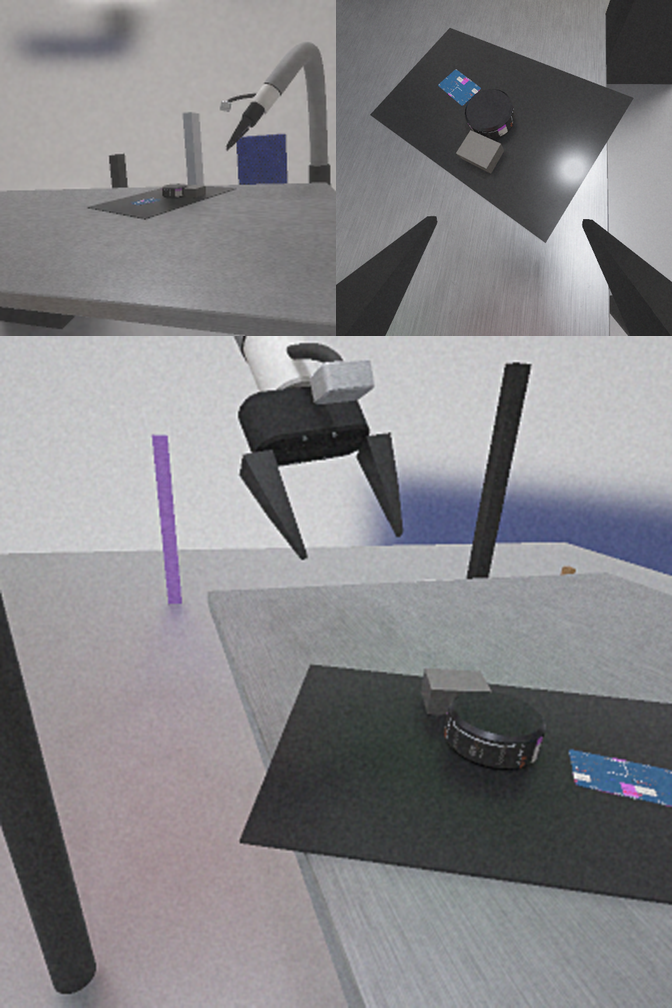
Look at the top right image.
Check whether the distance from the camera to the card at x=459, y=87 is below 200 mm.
no
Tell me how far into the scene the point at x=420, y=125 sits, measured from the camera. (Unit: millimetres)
354 mm
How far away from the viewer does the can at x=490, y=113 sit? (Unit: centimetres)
29.1 cm
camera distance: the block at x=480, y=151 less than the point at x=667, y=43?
yes
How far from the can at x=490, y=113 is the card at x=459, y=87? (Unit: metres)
0.129 m
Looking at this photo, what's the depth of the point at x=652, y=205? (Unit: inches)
40.2 in
